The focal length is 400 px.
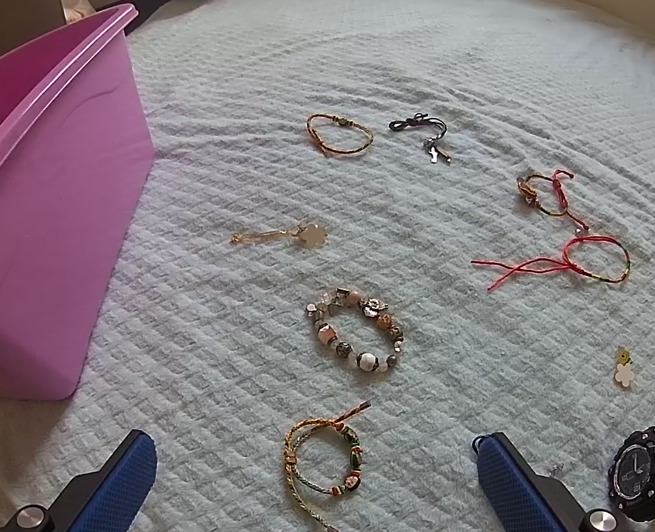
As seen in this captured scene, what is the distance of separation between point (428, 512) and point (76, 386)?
27.6 centimetres

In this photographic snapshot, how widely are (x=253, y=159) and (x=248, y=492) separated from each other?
12.53 inches

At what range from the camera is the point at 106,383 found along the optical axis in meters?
0.265

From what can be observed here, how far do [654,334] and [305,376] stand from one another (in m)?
0.315

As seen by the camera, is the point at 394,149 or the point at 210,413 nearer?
the point at 210,413

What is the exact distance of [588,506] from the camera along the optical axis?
0.196 metres

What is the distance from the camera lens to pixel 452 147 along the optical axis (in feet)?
1.350

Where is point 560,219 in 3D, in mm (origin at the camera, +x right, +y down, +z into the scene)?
(230, -53, 349)

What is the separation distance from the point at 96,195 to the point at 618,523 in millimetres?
366

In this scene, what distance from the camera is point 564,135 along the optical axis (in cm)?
44.0

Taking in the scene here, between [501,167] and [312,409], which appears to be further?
[501,167]

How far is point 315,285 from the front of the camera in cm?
31.1

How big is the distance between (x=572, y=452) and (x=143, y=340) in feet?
1.096

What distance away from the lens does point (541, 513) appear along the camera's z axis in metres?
0.068

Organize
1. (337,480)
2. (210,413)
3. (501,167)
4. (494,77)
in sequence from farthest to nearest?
(494,77) → (501,167) → (210,413) → (337,480)

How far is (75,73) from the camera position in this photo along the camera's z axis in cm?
21.6

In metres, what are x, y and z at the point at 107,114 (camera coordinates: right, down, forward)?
(-0.188, -0.139, 0.294)

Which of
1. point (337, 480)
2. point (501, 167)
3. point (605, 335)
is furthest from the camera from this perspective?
point (501, 167)

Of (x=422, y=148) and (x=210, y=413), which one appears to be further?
(x=422, y=148)

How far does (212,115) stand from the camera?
0.471m

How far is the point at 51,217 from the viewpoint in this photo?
22.7cm

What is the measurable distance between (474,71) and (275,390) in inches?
21.24

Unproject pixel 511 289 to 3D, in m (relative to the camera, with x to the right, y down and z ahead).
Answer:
(0.150, 0.015, 0.303)
